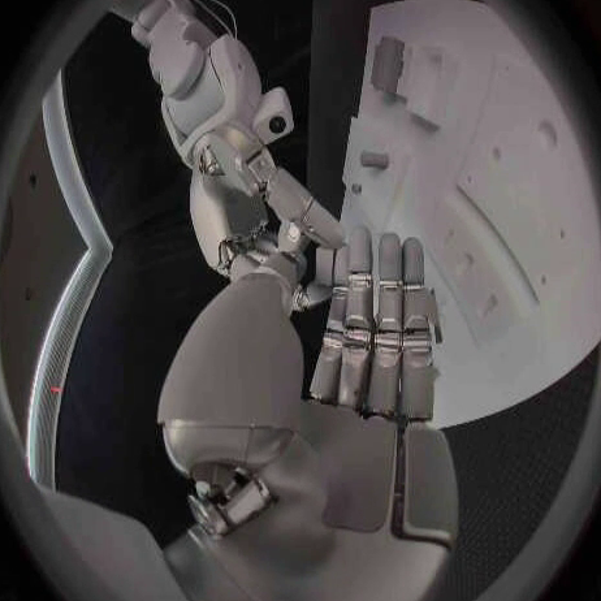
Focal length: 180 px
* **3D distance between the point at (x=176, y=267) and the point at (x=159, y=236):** 46 cm
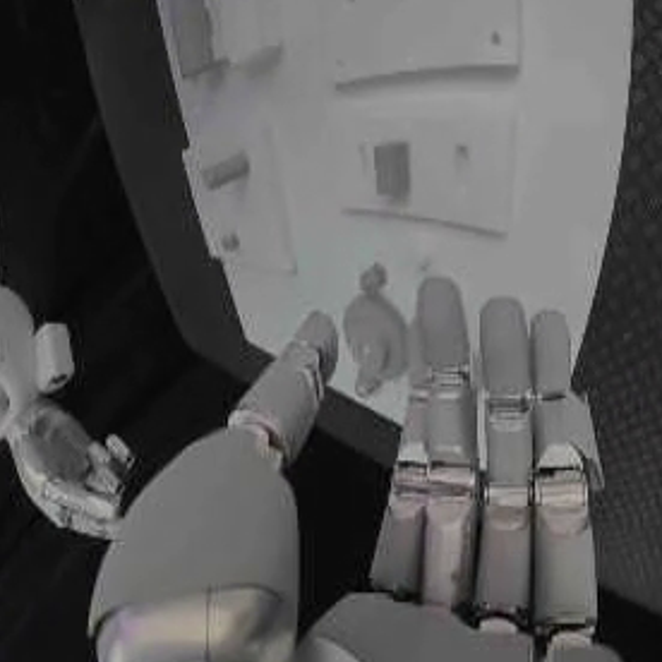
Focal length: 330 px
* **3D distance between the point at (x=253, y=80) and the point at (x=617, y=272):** 26 cm
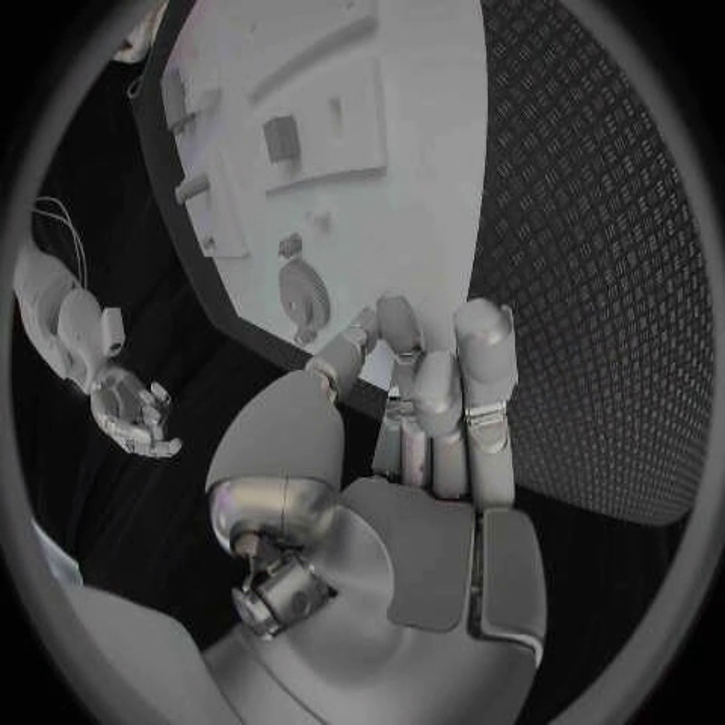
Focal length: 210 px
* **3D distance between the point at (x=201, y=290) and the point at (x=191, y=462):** 56 cm
